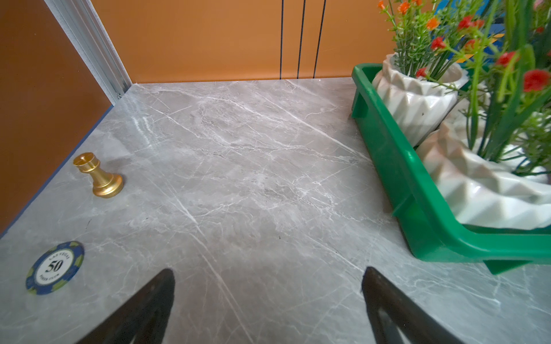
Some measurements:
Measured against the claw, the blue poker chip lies left.
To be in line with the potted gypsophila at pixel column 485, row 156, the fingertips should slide 14.1 cm right.
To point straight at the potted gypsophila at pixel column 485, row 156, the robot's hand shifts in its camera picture up.
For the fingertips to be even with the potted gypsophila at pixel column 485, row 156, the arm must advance 5.4 cm.
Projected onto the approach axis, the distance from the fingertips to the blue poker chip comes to 5.0 cm.
